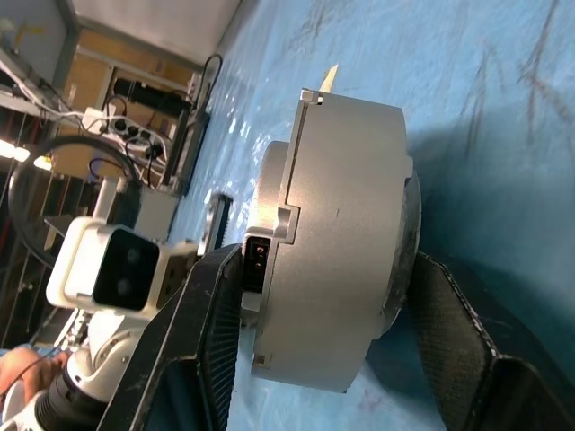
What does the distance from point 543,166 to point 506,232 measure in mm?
18

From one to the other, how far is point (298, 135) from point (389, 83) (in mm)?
90

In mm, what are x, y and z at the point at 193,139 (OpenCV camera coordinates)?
(-183, -160, 737)

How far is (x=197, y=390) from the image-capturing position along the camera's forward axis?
64 millimetres

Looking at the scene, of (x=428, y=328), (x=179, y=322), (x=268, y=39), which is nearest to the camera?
(x=179, y=322)

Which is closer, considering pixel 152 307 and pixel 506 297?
pixel 506 297

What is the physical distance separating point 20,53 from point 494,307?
37.40 inches

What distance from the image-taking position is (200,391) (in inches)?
2.51

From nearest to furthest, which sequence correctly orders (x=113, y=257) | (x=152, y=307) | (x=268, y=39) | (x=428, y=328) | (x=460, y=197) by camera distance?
(x=428, y=328), (x=460, y=197), (x=113, y=257), (x=152, y=307), (x=268, y=39)

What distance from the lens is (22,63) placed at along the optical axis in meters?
0.72

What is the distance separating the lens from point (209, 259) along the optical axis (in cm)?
9.1

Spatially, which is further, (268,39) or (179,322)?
(268,39)

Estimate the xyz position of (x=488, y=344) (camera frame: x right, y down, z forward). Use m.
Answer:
(0.036, 0.023, 0.062)

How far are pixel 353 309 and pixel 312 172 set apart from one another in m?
0.03

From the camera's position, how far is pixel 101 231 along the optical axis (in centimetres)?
18.1

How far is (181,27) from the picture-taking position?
36.57 inches

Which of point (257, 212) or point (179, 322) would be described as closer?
point (179, 322)

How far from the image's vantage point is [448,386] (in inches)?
2.97

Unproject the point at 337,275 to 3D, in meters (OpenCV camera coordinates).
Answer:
(0.013, 0.014, 0.082)

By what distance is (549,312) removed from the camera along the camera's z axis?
7.7 cm

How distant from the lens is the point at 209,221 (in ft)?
0.73

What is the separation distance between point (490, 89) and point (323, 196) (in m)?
0.07
